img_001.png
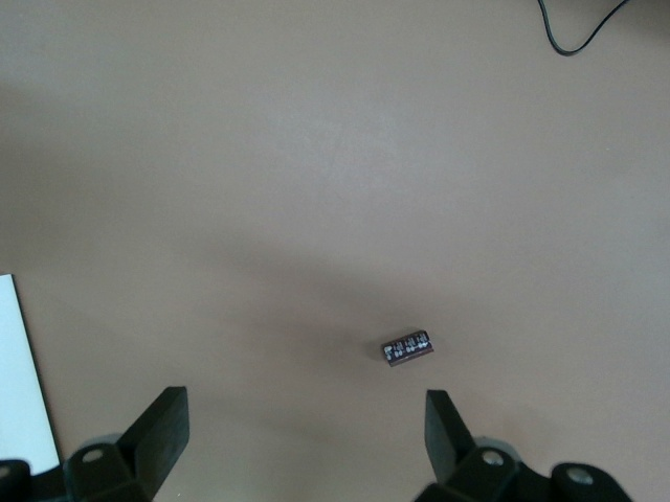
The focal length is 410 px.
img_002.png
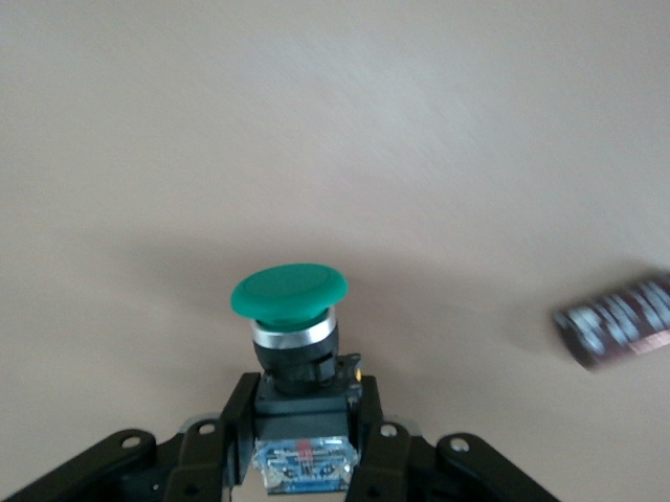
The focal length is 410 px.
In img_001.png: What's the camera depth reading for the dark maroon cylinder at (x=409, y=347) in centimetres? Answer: 52.8 centimeters
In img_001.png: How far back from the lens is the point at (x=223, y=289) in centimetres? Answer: 54.9 centimeters
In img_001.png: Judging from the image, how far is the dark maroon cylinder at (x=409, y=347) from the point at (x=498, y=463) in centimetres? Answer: 43.5 centimeters
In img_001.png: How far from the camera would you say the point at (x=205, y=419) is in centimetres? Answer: 57.4 centimeters
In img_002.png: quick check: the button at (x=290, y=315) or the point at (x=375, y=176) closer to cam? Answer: the button at (x=290, y=315)
